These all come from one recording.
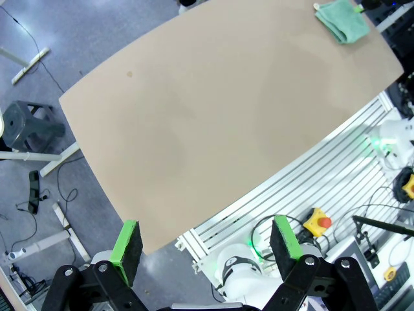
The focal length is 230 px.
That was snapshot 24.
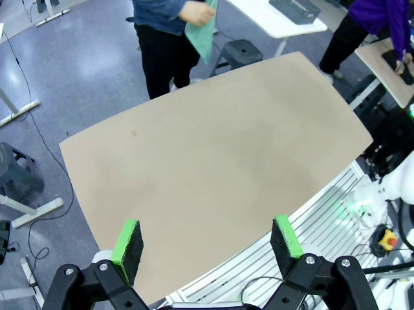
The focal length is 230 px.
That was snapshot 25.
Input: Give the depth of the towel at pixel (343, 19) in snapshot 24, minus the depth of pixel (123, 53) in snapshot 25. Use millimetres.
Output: -1431
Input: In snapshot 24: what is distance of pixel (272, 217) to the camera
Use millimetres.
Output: 792
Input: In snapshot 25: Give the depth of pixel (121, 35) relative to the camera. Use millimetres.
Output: 2186
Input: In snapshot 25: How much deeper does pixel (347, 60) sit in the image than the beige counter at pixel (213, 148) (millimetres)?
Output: 1820
